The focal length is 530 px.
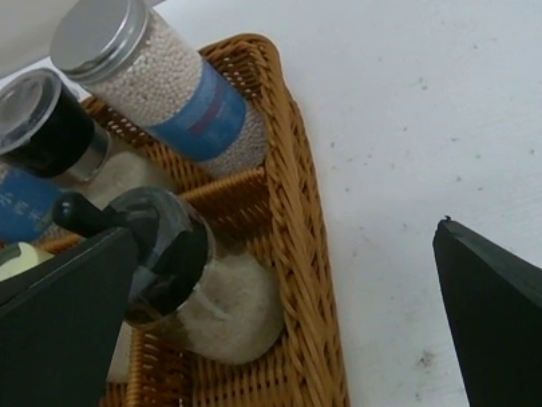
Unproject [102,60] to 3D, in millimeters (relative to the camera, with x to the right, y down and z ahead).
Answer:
(-86, -73, 270)

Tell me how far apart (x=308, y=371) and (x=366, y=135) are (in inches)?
7.08

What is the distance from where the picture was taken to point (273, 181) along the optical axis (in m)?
0.302

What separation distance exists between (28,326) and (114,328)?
0.042 metres

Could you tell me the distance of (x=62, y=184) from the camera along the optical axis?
0.339 metres

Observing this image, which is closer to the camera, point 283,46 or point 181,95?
point 181,95

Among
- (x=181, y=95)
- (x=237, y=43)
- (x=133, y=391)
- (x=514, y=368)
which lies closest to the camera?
(x=514, y=368)

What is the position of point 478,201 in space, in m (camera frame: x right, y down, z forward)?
(0.122, -0.001, 0.304)

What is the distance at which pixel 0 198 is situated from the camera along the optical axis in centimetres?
36.1

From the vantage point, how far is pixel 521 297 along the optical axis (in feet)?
0.295

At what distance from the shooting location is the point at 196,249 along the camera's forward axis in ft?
0.808

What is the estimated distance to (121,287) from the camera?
0.468 feet

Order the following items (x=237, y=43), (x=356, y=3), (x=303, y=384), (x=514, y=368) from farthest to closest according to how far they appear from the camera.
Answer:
(x=356, y=3), (x=237, y=43), (x=303, y=384), (x=514, y=368)

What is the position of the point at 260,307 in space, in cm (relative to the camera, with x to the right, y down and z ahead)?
(-0.5, 5.6, 29.0)

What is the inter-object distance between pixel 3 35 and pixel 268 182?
1.648 ft

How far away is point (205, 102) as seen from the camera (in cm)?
31.8

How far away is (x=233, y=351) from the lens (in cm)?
29.6

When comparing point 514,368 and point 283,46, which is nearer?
point 514,368

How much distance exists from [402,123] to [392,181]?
0.045 m

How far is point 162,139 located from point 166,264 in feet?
0.391

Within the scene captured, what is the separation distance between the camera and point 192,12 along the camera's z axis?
1.758 feet

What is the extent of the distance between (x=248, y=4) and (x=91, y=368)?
439mm

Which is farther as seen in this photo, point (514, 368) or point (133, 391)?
point (133, 391)
